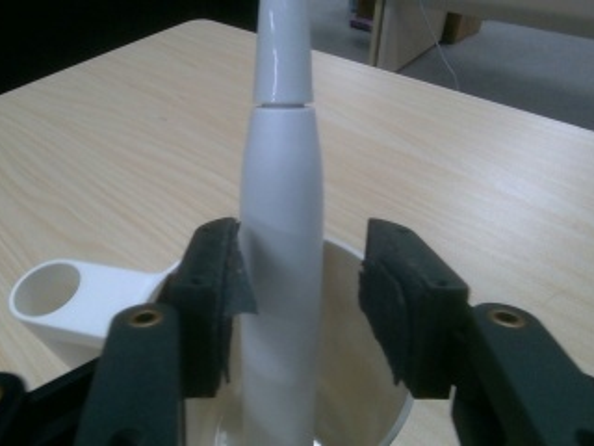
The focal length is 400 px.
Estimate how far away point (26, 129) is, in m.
0.377
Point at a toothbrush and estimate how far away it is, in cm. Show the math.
Position in the image: (281, 229)
Endpoints: (242, 223), (322, 223)
Apparent size = 322 - 242 = 80 px
True size ≈ 1.8 cm
Distance from the camera = focal length * true size / apparent size = 400 * 1.8 / 80 = 9.0 cm
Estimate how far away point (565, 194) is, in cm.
27.5
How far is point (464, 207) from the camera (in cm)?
27.2
